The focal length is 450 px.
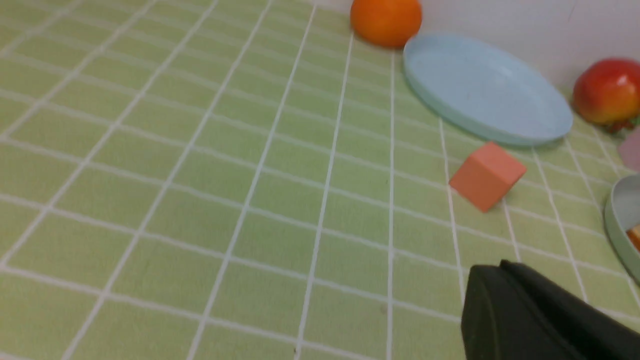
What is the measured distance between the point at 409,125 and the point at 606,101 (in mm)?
233

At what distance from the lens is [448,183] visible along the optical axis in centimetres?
39.6

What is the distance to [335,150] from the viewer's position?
39.1 cm

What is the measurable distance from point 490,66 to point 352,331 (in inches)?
16.79

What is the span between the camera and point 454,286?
0.309 m

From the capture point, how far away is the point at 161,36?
431 millimetres

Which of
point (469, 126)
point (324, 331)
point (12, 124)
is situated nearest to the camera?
point (324, 331)

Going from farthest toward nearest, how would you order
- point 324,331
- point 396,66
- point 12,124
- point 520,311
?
point 396,66 > point 12,124 > point 324,331 > point 520,311

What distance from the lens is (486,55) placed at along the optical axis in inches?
21.76

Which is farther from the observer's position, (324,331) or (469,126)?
(469,126)

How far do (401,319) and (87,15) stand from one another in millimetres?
375

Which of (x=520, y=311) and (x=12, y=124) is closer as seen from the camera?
(x=520, y=311)

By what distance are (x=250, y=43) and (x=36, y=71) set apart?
0.664ft

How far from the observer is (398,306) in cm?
28.0

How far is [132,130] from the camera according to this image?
0.330m

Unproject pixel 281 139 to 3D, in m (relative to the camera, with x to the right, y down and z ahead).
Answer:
(-0.035, -0.039, 0.380)

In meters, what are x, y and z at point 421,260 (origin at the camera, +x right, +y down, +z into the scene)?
(0.069, 0.053, 0.319)

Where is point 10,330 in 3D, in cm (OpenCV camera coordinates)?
(-13.7, 6.4, 19.8)

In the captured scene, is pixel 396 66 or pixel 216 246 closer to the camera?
pixel 216 246

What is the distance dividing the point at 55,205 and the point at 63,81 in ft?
0.440

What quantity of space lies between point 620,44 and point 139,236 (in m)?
0.561

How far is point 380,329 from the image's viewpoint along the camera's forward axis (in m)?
0.262

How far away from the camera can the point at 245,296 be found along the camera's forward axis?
25.0 centimetres
